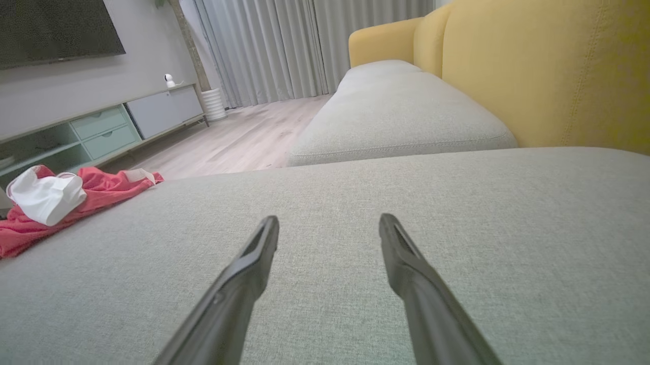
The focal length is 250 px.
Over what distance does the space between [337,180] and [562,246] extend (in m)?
0.25

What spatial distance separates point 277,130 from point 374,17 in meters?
2.06

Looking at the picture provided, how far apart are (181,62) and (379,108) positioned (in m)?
3.25

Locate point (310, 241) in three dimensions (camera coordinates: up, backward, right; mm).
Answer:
(-38, -249, -15)

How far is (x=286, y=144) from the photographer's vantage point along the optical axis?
183.6 centimetres

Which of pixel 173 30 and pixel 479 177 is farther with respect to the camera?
pixel 173 30

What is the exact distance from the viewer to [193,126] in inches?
124.44

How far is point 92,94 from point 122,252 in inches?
103.56

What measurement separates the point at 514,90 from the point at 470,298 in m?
0.65

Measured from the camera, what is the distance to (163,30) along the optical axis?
2721 millimetres

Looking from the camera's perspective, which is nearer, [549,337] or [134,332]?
[549,337]

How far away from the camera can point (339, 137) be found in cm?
63.1

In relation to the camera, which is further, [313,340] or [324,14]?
[324,14]

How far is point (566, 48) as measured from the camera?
423 millimetres

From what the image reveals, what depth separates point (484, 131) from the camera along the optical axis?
0.54 meters

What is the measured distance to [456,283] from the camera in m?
0.19

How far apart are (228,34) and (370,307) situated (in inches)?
167.61

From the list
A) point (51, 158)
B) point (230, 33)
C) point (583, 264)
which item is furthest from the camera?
point (230, 33)

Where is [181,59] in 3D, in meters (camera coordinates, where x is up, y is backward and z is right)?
(1.742, -2.966, -1.744)

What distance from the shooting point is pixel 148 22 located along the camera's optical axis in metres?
2.54

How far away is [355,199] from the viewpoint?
0.30 m

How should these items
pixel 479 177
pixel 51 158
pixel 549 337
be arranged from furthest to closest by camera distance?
pixel 51 158
pixel 479 177
pixel 549 337

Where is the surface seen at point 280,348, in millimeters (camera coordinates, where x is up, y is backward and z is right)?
(-100, -171, -31)
